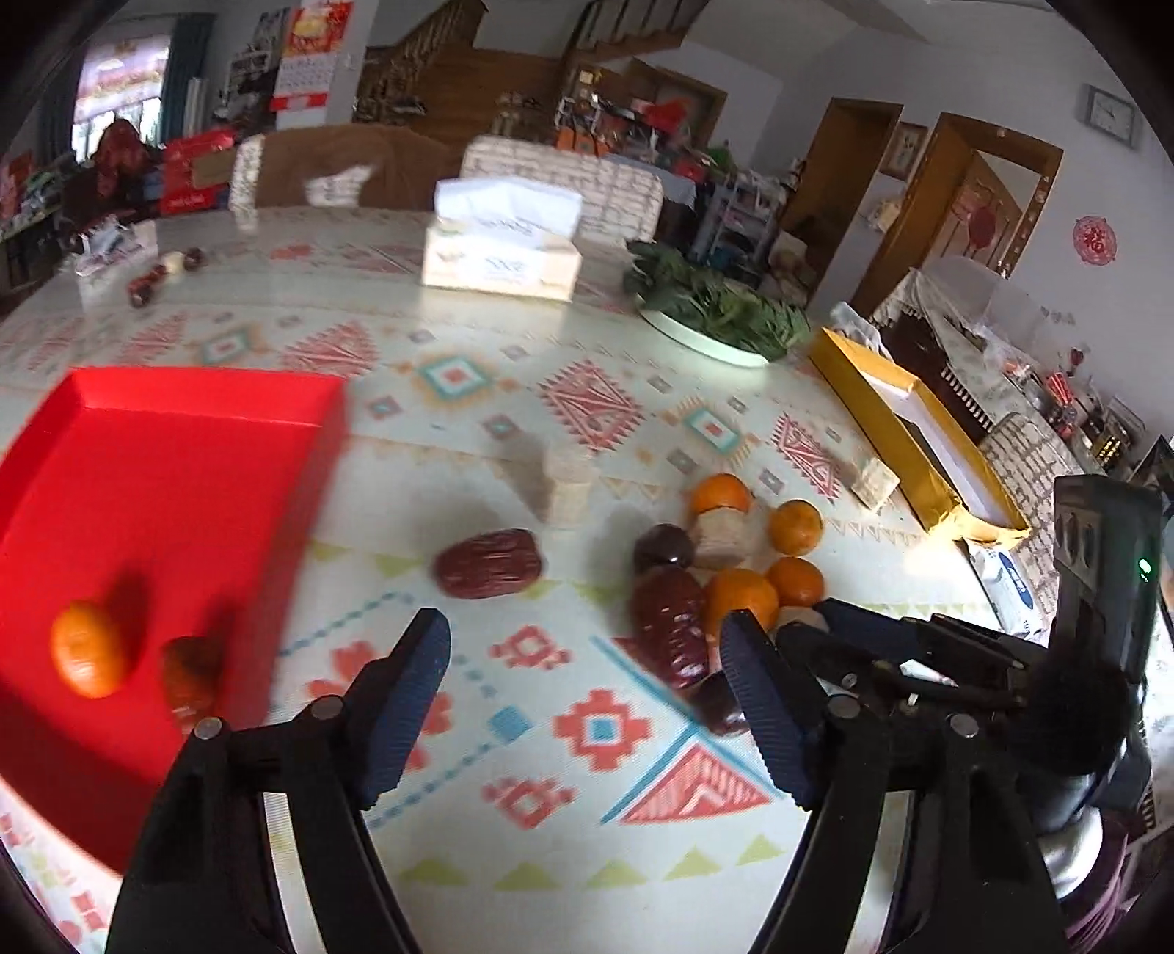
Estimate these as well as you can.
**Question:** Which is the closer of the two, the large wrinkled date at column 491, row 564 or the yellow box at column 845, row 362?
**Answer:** large wrinkled date

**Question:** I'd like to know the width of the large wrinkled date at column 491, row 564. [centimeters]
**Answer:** 2.5

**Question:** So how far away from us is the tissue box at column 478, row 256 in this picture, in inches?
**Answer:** 13.5

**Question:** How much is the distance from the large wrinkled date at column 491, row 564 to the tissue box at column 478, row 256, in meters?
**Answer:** 0.297

